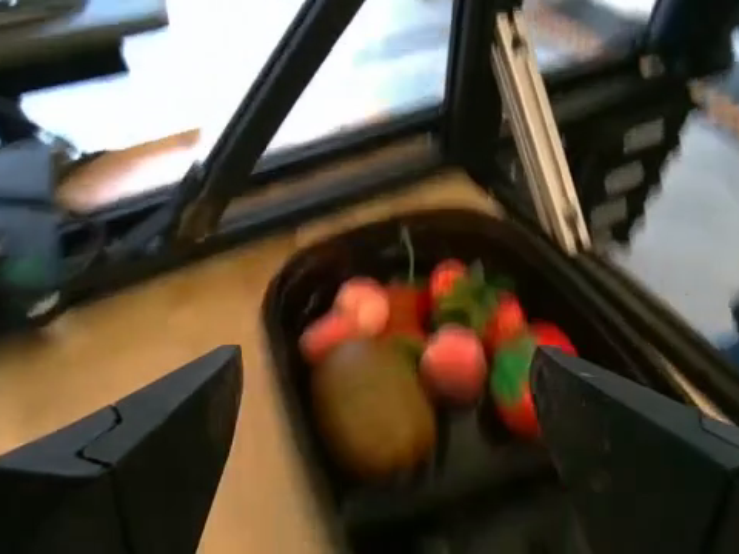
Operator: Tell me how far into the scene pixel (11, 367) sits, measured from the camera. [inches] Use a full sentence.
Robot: Looking through the camera, pixel (11, 367) is about 10.8 inches away.
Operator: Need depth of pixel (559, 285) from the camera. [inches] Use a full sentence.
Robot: The z-distance from the camera to pixel (559, 285) is 10.0 inches.
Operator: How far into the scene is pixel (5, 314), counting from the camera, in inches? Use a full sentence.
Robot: Pixel (5, 314) appears at a camera distance of 10.6 inches.
